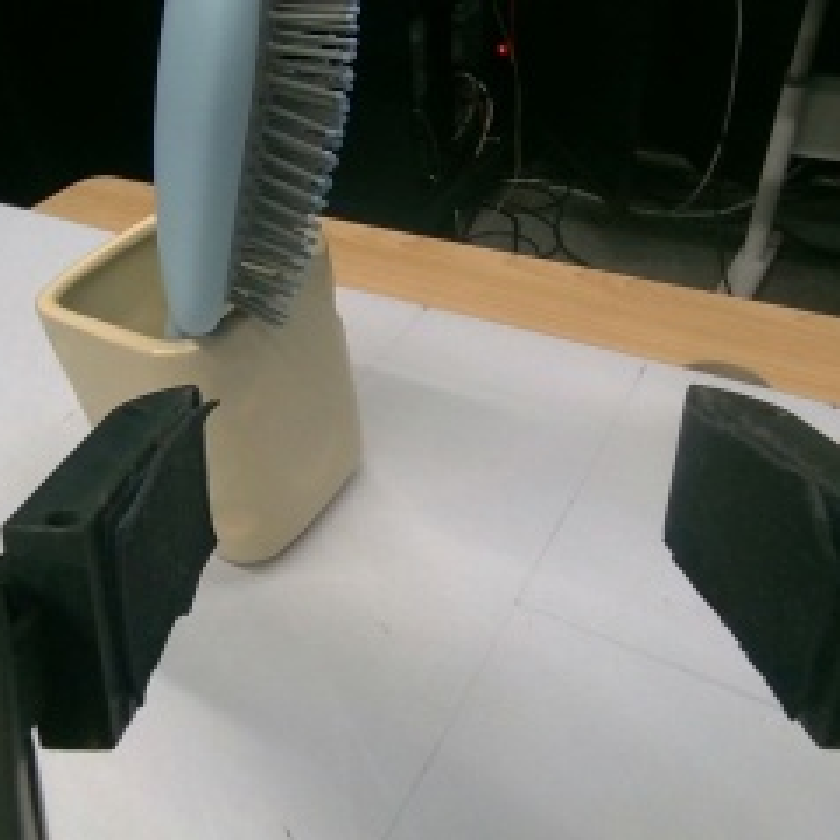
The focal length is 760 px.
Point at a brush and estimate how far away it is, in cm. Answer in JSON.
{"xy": [253, 54], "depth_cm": 15.3}
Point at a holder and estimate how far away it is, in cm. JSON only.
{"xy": [264, 369], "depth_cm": 24.0}
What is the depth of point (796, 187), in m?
1.80
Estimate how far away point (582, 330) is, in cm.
41.2
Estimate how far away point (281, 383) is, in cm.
24.9
